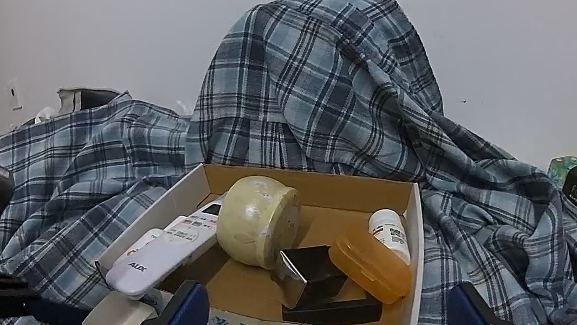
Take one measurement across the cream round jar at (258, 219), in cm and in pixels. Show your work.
Real span: about 7.1 cm
Endpoints: (245, 264), (272, 178)
Apparent span = sqrt((272 - 245)^2 + (264 - 178)^2) = 90 px
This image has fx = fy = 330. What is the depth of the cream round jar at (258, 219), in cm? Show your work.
Depth = focal length * real span / apparent span = 330 * 7.1 / 90 = 26.0 cm
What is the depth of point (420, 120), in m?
0.289
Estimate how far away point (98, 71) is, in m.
0.524
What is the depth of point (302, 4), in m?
0.292
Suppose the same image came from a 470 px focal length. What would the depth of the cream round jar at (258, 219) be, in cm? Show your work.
Depth = focal length * real span / apparent span = 470 * 7.1 / 90 = 37.1 cm
